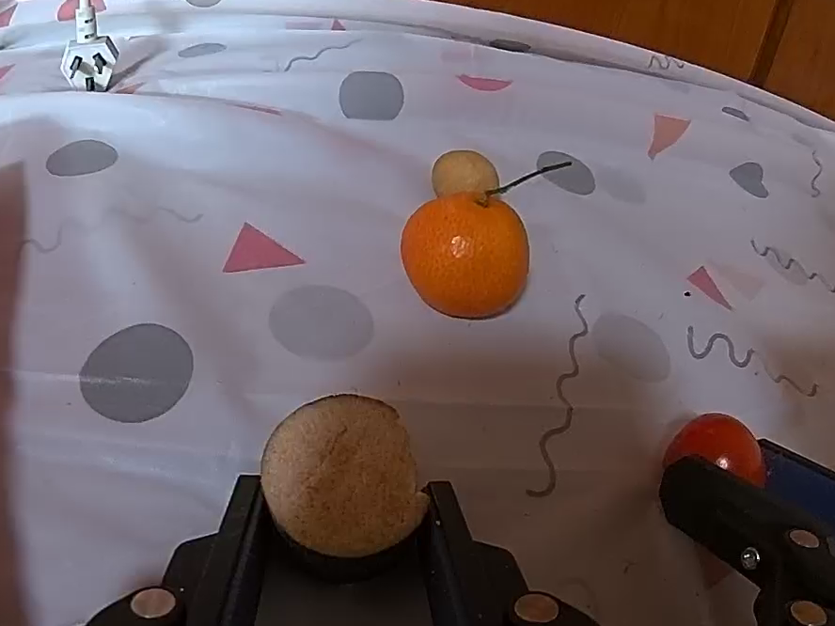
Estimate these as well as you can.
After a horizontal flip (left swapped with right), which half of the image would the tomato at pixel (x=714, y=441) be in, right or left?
left
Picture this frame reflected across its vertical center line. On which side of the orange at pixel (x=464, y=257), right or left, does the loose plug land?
right
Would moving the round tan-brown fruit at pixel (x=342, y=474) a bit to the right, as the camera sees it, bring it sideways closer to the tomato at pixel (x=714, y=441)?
yes
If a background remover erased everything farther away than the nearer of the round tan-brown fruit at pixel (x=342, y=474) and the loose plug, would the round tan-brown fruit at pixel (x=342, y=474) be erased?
no
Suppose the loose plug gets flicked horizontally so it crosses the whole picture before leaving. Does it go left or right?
right
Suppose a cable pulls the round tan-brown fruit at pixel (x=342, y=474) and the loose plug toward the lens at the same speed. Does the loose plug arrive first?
no
